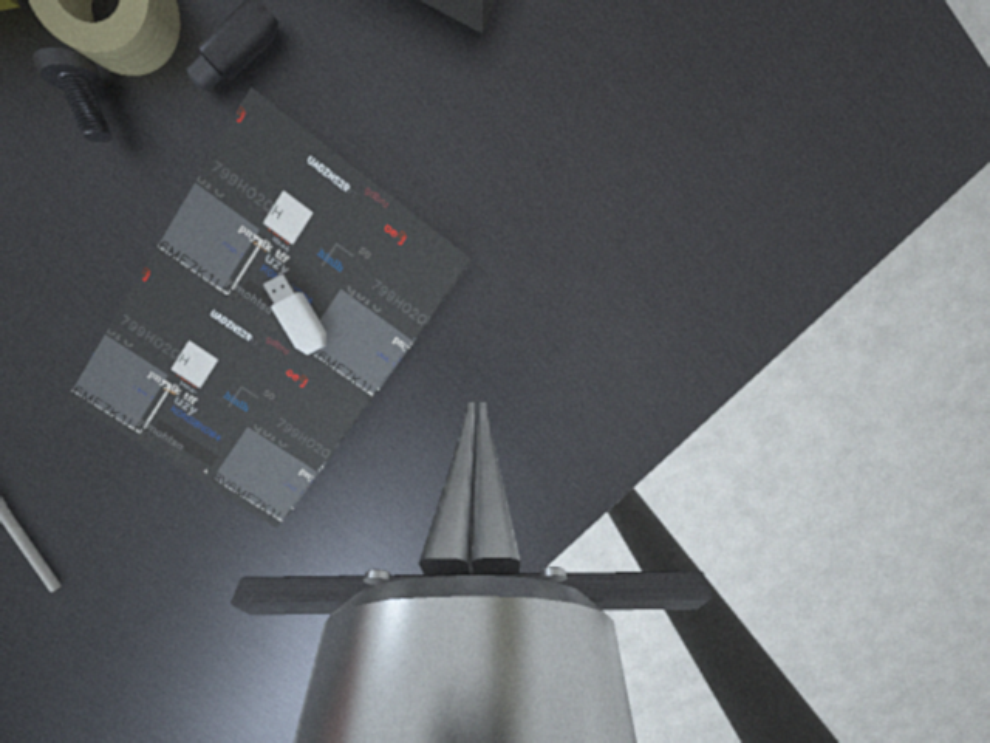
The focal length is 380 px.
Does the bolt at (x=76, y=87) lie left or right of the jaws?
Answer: Left, no doubt.
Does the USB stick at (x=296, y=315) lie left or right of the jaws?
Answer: Left, no doubt.
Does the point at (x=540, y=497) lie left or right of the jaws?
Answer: Right, no doubt.
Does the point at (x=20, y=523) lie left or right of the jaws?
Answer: Left, no doubt.
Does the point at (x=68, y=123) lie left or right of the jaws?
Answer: Left, no doubt.
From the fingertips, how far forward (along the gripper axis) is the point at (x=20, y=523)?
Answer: 2.3 cm more.
